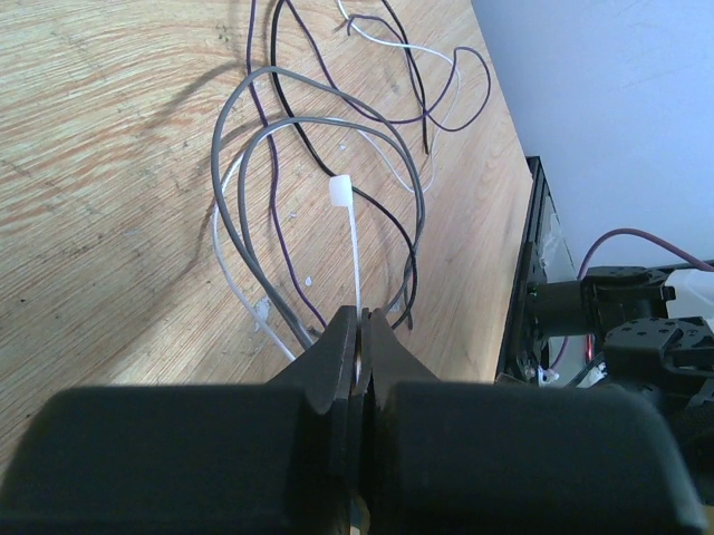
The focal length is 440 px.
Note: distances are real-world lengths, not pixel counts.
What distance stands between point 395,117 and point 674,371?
0.836ft

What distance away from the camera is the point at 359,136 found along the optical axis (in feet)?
0.93

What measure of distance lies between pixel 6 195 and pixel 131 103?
56 mm

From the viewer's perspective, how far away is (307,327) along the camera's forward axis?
218 millimetres

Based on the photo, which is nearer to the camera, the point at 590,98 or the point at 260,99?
the point at 260,99

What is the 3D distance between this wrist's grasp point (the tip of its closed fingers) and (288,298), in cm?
6.7

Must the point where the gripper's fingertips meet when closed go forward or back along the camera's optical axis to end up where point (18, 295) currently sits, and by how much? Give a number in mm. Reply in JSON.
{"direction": "back", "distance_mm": 26}

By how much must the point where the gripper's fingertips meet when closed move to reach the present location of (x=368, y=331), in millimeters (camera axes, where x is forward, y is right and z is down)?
(-35, 9, -1)

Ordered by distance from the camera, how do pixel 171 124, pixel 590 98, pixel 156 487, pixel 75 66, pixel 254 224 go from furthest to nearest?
pixel 590 98 → pixel 254 224 → pixel 171 124 → pixel 75 66 → pixel 156 487

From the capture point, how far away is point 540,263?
579 mm

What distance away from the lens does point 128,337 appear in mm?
148

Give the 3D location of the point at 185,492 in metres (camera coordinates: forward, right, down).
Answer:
(0.030, -0.012, 0.015)

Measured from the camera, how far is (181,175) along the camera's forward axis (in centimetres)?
17.3

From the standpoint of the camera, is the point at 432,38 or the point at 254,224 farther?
the point at 432,38

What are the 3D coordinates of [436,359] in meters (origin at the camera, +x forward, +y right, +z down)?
(0.326, 0.059, 0.068)

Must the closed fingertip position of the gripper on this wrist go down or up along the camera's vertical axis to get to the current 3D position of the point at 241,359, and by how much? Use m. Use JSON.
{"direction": "down", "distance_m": 0.020}

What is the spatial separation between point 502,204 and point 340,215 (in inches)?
12.66

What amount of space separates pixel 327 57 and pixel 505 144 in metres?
0.37

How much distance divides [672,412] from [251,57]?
1.010 ft

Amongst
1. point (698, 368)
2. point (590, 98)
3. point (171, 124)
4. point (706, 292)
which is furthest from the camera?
point (590, 98)

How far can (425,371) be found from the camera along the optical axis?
0.09 metres

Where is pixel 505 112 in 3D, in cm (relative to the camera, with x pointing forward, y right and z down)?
(59.6, 20.4, -21.5)

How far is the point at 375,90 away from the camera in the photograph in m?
0.31

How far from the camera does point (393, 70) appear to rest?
34.0 cm

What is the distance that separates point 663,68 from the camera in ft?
1.86

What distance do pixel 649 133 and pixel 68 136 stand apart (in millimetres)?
726

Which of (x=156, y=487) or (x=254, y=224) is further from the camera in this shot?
(x=254, y=224)
